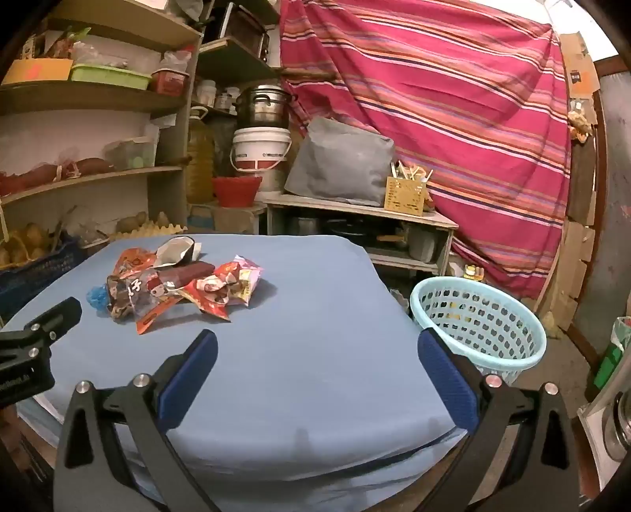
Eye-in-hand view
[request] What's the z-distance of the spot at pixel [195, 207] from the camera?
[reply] 91.0 centimetres
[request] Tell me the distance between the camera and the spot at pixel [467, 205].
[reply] 103.7 centimetres
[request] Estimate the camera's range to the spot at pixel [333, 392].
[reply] 19.9 centimetres
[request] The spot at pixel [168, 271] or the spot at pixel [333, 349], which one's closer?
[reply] The spot at pixel [333, 349]
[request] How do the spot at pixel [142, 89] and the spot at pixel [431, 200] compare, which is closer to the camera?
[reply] The spot at pixel [142, 89]
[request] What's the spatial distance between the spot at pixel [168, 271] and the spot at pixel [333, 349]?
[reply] 28.0 centimetres
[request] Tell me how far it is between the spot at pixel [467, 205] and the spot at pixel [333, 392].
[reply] 119.3 centimetres
